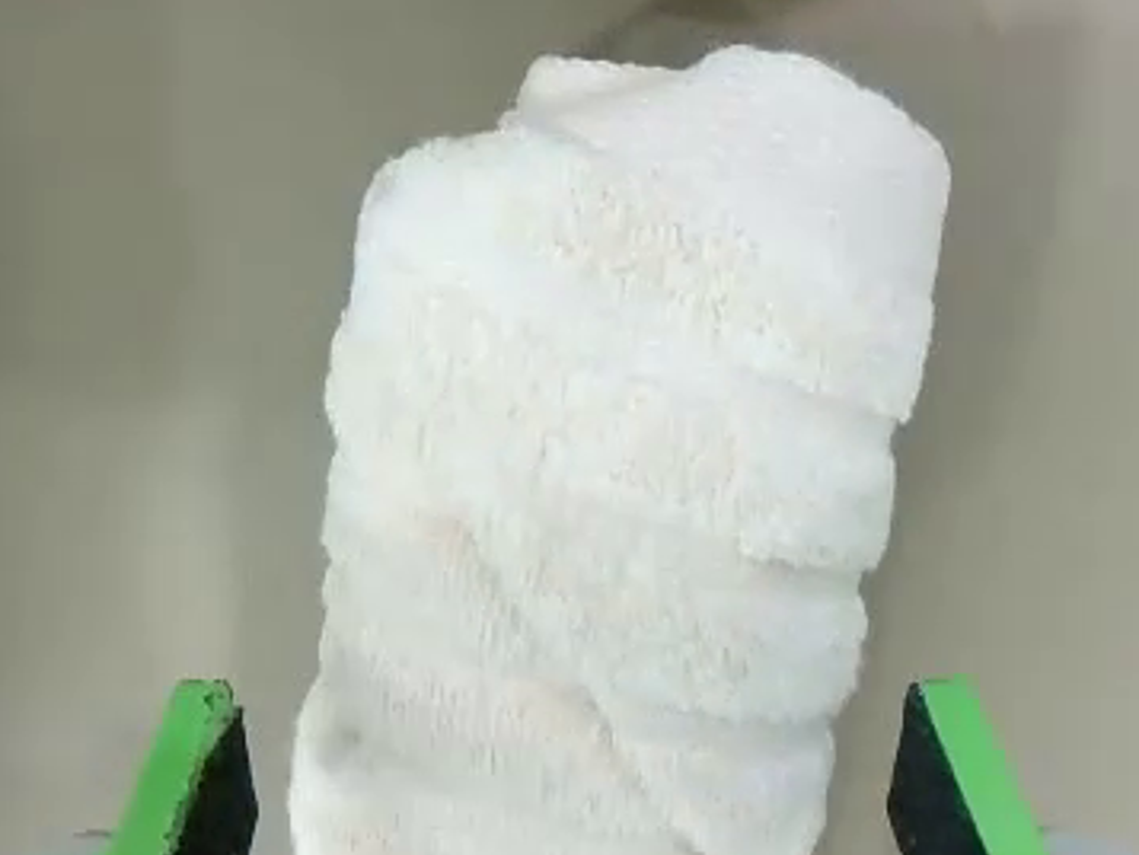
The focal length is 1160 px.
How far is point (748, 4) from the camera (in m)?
0.177
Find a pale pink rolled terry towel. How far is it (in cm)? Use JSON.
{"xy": [630, 553], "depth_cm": 13.1}
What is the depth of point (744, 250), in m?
0.127
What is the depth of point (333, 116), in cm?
19.0
